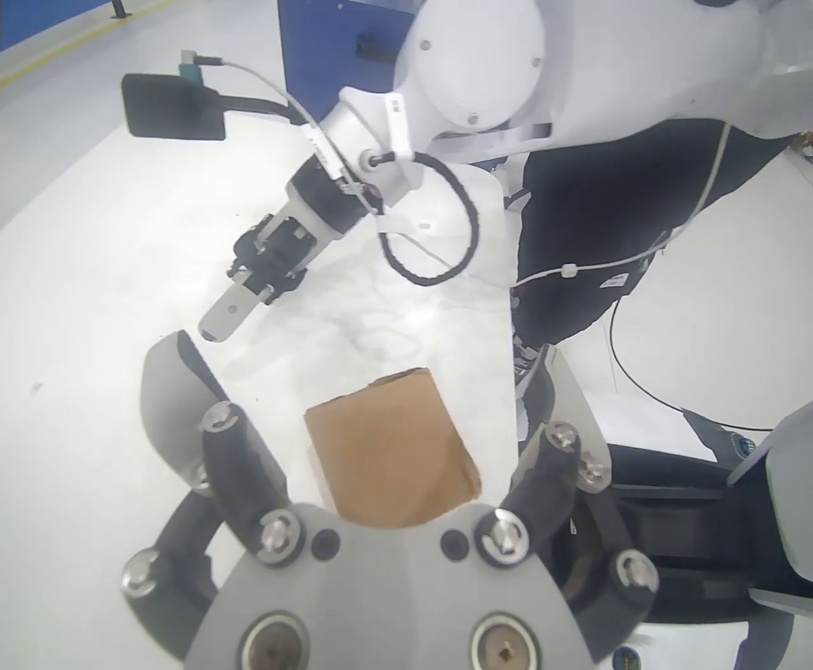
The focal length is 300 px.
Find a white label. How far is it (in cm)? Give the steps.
Pixel: (326, 154)
Edges: (309, 126), (339, 177)
Size in the image = √((339 - 309)² + (177 - 126)²) = 59 px
True size ≈ 3.4 cm
Depth = focal length × true size / size in the image = 300 × 3.4 / 59 = 17.3 cm
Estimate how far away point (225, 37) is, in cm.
222.4
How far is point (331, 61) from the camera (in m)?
0.467
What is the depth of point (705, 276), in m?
1.585
